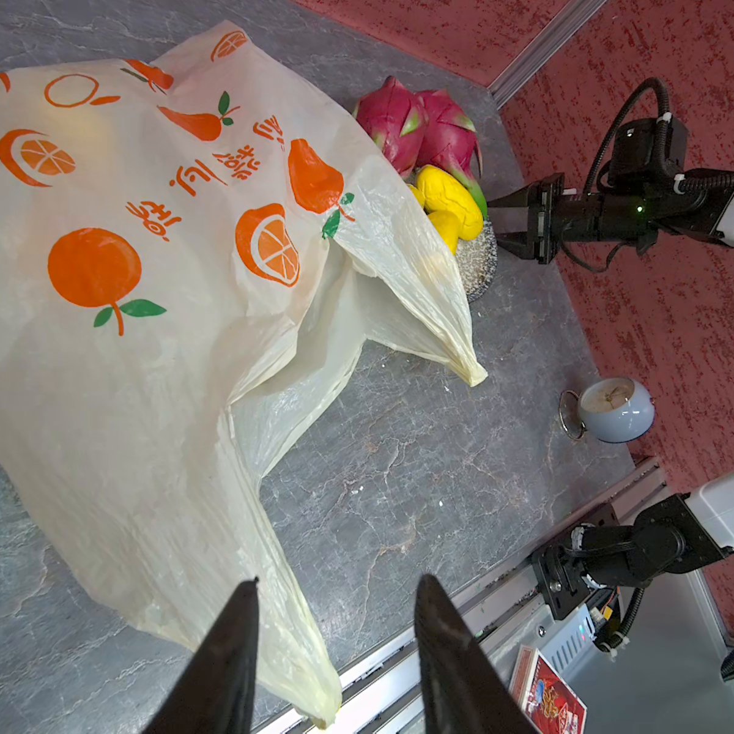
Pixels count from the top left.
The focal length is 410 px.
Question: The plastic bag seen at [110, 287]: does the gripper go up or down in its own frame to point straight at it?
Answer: Move up.

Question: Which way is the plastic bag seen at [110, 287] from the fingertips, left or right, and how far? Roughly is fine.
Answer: I'd say 0.11 metres left.

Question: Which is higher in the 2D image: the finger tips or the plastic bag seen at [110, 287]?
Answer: The plastic bag seen at [110, 287] is higher in the 2D image.

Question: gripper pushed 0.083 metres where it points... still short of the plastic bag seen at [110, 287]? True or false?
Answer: True.

